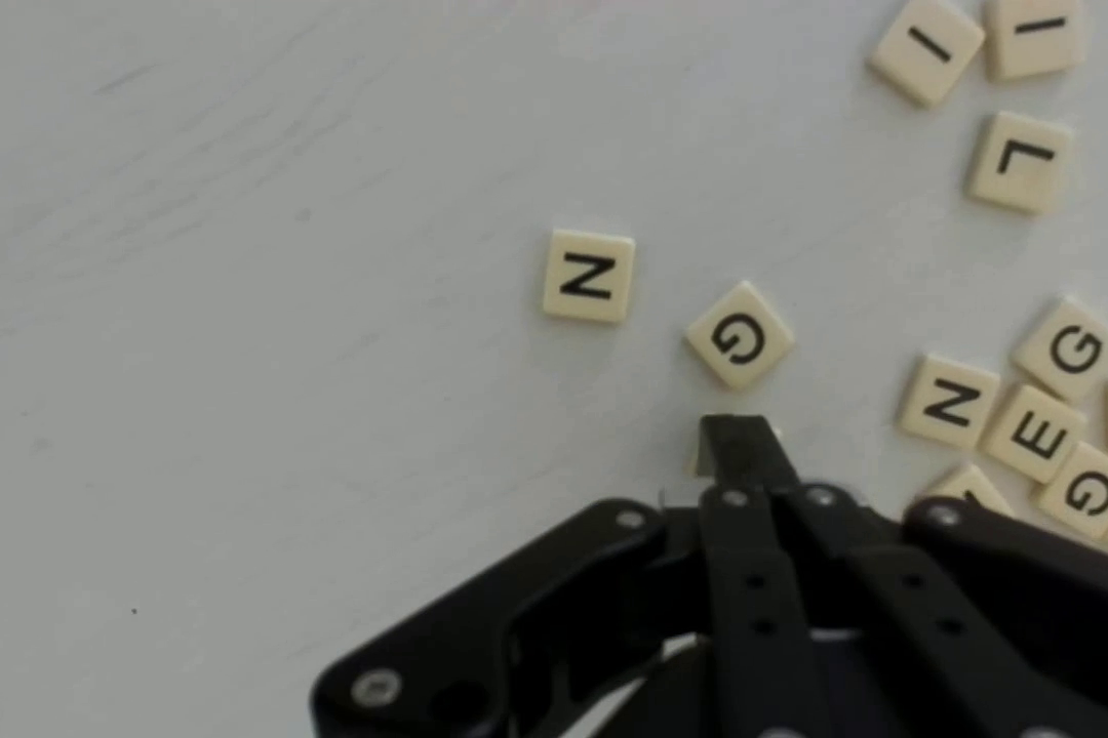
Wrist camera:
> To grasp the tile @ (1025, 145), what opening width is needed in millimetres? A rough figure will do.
Approx. 20 mm
